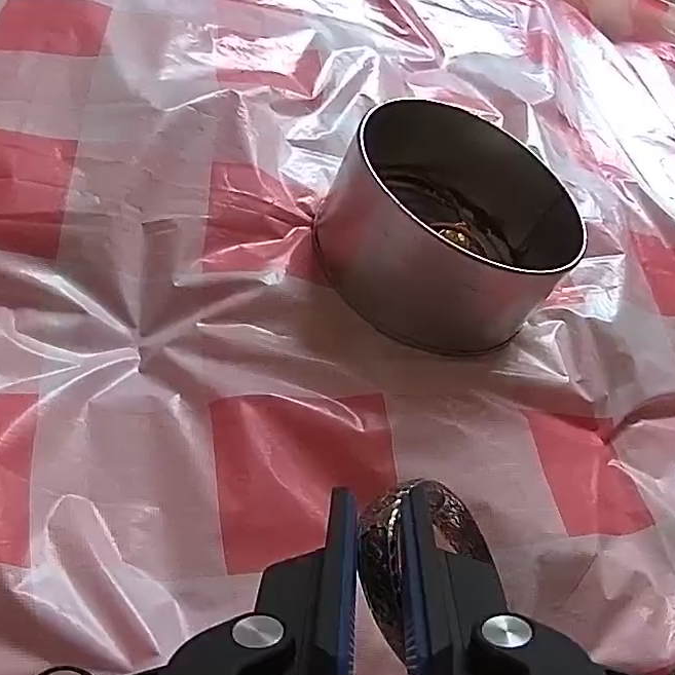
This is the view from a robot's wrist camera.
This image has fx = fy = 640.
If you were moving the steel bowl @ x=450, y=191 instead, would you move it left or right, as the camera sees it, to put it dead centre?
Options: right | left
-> left
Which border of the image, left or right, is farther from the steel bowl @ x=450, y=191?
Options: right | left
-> left
